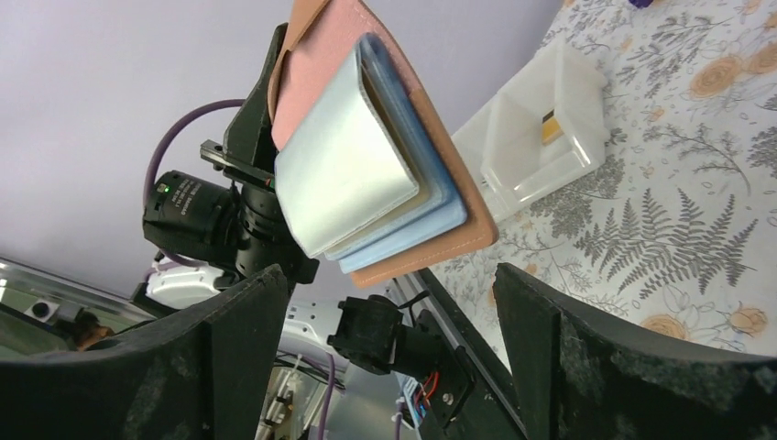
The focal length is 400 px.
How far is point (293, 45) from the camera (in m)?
0.170
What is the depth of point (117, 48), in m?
0.644
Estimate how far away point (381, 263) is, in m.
0.174
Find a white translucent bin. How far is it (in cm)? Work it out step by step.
Pixel: (524, 185)
Edge pixels: (483, 156), (601, 90)
Apparent size = sqrt((601 - 483)**2 + (156 - 90)**2) = 135 px
Physical size ~ 15.3 cm
Depth = focal length * physical size / apparent size = 400 * 15.3 / 135 = 45.3 cm
